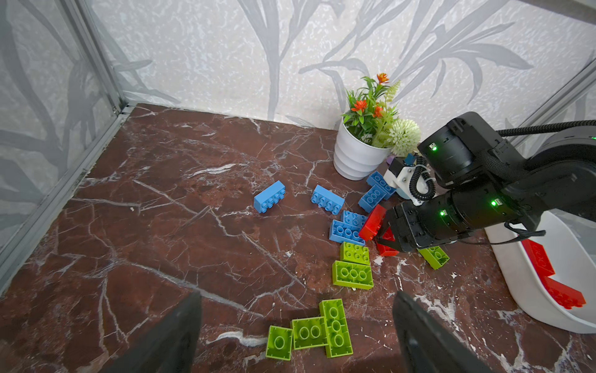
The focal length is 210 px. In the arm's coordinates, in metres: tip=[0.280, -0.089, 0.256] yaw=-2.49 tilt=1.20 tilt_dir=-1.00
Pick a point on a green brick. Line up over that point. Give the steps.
Green brick: at (338, 347)
Going straight down, the gripper lands at: (255, 357)
Gap right in the image ≈ 0.111 m
Gap up in the image ≈ 0.009 m
Image right, in the arm's axes = (cos(yaw), sin(yaw)) = (cos(-2.49), sin(-2.49)) = (-0.795, -0.606)
Image up, in the arm's axes = (-sin(yaw), cos(yaw)) = (0.606, -0.795)
Move = gap right × image right + gap up × image up = 0.111 × (-0.795, -0.606) + 0.009 × (0.606, -0.795) = (-0.083, -0.074) m
Target = tip + move = (0.280, -0.089) + (-0.083, -0.074) = (0.197, -0.163) m
Distance to move = √((-0.083)² + (-0.074)²) = 0.111 m
Lined up already (within 0.02 m)? 0.111 ≥ 0.02, so no
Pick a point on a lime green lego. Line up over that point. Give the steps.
Lime green lego: at (352, 253)
Going straight down, the gripper lands at: (255, 357)
Gap right in the image ≈ 0.155 m
Gap up in the image ≈ 0.139 m
Image right, in the arm's axes = (cos(yaw), sin(yaw)) = (cos(-2.49), sin(-2.49)) = (-0.795, -0.606)
Image up, in the arm's axes = (-sin(yaw), cos(yaw)) = (0.606, -0.795)
Move = gap right × image right + gap up × image up = 0.155 × (-0.795, -0.606) + 0.139 × (0.606, -0.795) = (-0.039, -0.204) m
Target = tip + move = (0.280, -0.089) + (-0.039, -0.204) = (0.241, -0.293) m
Distance to move = √((-0.039)² + (-0.204)²) = 0.208 m
Lined up already (within 0.02 m)? 0.208 ≥ 0.02, so no
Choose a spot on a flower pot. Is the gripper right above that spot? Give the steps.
Flower pot: at (358, 158)
Going straight down, the gripper lands at: (255, 357)
Gap right in the image ≈ 0.173 m
Gap up in the image ≈ 0.307 m
Image right, in the arm's axes = (cos(yaw), sin(yaw)) = (cos(-2.49), sin(-2.49)) = (-0.795, -0.606)
Image up, in the arm's axes = (-sin(yaw), cos(yaw)) = (0.606, -0.795)
Move = gap right × image right + gap up × image up = 0.173 × (-0.795, -0.606) + 0.307 × (0.606, -0.795) = (0.049, -0.349) m
Target = tip + move = (0.280, -0.089) + (0.049, -0.349) = (0.329, -0.438) m
Distance to move = √(0.049² + (-0.349)²) = 0.352 m
Lined up (within 0.02 m)? 0.352 ≥ 0.02, so no
